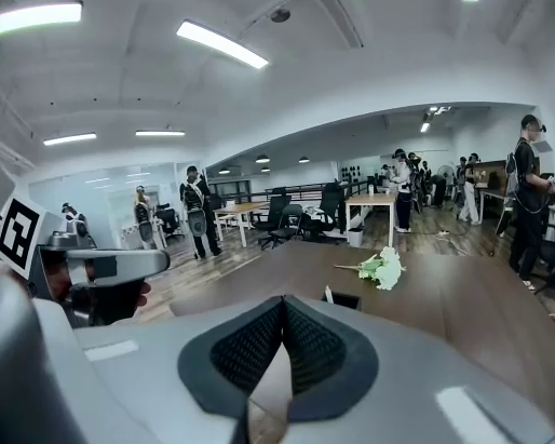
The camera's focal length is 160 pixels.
Operator: Q: distance between the surface at [189, 126] and the holder at [349, 298], in metres? Answer in JSON.
Robot: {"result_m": 6.19}
Operator: How far off is the holder at [349, 298] from whoever took this picture, in metres? Answer in JSON.
Robot: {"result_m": 0.33}
Operator: closer to camera: the surface at [251, 297] or the surface at [383, 97]? Answer in JSON.
Robot: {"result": "surface at [251, 297]"}
Operator: Find the distance between the surface at [419, 228] and the camera. Give it in metres. Answer in JSON.
Robot: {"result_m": 2.59}
Operator: From this vantage point, how far off is the surface at [189, 126], in metres? Answer in JSON.
Robot: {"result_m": 4.58}
Operator: Which one's nearer, the surface at [435, 202] or the surface at [310, 216]? Answer in JSON.
Robot: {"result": "surface at [310, 216]"}
Operator: How far away from the viewer does the surface at [378, 227] sit, in metres? Answer in JSON.
Robot: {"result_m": 3.11}
